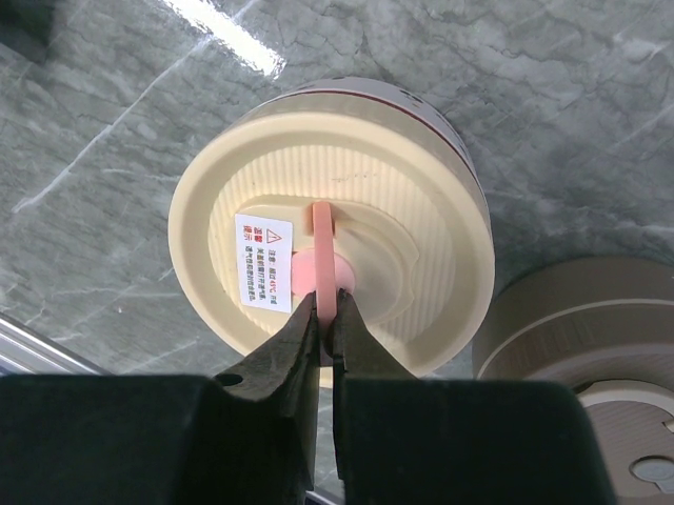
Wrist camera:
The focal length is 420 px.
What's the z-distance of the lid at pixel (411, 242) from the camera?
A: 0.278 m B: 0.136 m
B: 0.136 m
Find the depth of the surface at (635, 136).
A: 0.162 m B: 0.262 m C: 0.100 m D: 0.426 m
A: 0.162 m
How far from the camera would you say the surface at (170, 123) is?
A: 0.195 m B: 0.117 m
A: 0.195 m
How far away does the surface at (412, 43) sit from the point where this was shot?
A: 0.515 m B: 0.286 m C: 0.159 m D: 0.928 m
C: 0.159 m
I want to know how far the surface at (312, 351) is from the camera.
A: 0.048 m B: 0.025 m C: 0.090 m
C: 0.090 m
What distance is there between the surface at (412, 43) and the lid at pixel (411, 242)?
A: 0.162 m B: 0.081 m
B: 0.081 m
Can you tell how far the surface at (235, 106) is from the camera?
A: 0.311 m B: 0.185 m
B: 0.185 m
